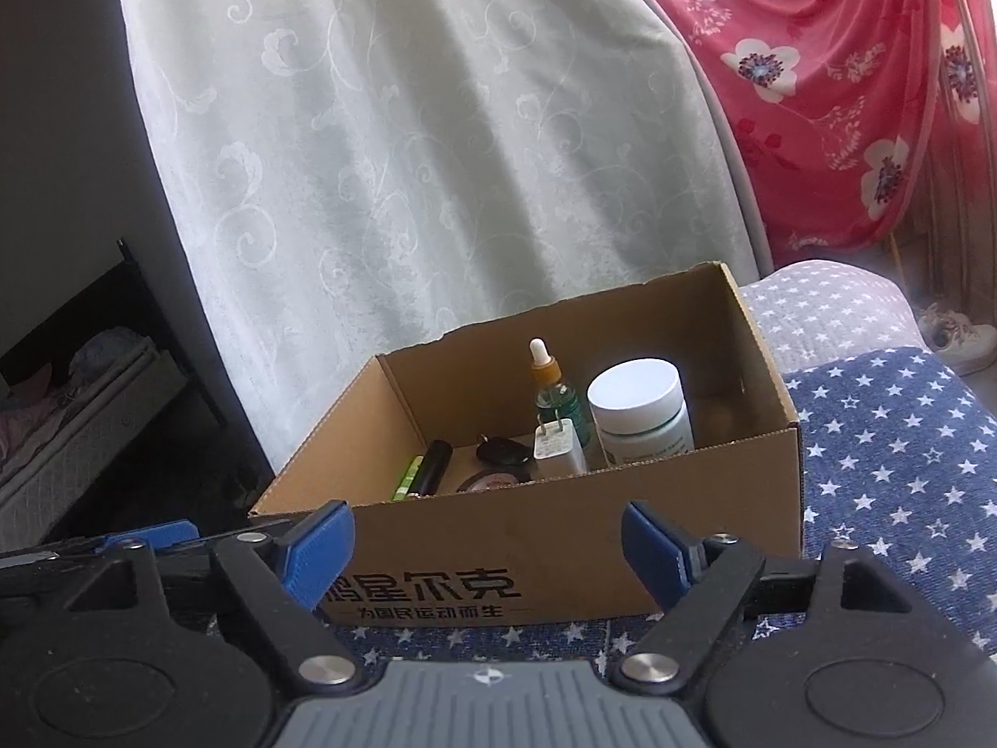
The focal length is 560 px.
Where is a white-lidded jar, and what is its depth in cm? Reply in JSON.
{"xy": [639, 405], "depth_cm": 27.0}
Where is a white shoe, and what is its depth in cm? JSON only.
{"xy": [964, 345], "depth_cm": 82.4}
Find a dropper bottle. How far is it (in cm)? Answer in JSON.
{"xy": [557, 402], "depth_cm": 41.6}
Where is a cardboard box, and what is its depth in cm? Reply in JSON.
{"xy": [528, 552], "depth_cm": 26.7}
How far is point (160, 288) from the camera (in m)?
2.034
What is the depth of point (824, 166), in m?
1.090
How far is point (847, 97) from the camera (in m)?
0.944
